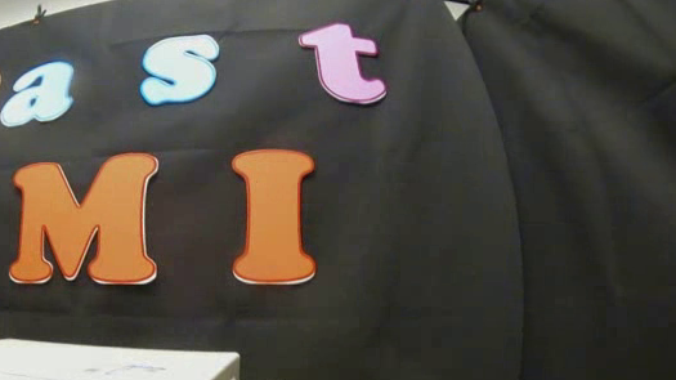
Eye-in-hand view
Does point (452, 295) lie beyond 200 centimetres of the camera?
Nope
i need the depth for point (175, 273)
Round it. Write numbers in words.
Sixty-nine centimetres
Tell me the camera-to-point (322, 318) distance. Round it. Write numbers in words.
Seventy-one centimetres
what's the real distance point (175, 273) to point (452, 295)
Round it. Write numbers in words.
Fifty-three centimetres
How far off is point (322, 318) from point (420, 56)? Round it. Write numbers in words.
Seventy-four centimetres
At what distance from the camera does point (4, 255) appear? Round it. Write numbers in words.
Sixty-three centimetres
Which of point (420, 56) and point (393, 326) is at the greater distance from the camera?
Point (420, 56)
